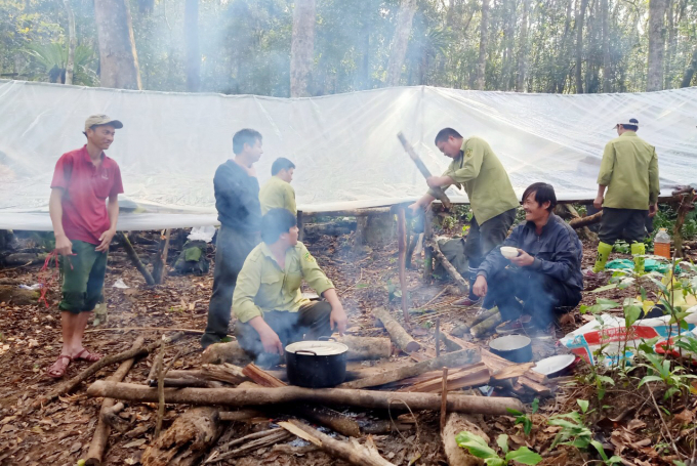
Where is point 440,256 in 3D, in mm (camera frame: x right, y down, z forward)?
(1063, 273, 5520)

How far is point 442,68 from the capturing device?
2159 cm

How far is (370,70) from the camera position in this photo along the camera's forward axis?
21156 millimetres

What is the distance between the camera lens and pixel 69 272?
3602 millimetres

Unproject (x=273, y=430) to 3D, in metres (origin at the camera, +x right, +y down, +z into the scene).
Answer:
(-0.42, 1.10, 2.64)

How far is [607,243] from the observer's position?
518cm

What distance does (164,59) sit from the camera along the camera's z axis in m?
21.0

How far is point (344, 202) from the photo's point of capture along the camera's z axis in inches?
181

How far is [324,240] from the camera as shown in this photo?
8648 millimetres

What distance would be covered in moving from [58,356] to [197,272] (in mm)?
2953

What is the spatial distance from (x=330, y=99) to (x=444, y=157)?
5.75 feet

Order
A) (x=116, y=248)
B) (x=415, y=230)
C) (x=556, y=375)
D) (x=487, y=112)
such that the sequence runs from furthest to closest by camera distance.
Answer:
(x=116, y=248), (x=415, y=230), (x=487, y=112), (x=556, y=375)

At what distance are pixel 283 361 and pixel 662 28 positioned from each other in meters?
12.1

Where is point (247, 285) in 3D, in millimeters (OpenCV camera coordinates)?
(-697, 361, 3287)

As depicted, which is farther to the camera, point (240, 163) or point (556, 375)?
point (240, 163)

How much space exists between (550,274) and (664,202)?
3.09 meters

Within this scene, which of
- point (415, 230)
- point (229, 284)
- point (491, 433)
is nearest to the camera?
point (491, 433)

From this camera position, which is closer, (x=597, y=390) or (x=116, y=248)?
(x=597, y=390)

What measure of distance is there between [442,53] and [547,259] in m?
18.6

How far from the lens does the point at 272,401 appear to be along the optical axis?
105 inches

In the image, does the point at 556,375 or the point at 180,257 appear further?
the point at 180,257

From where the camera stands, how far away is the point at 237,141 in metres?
4.02

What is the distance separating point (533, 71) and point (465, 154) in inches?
721
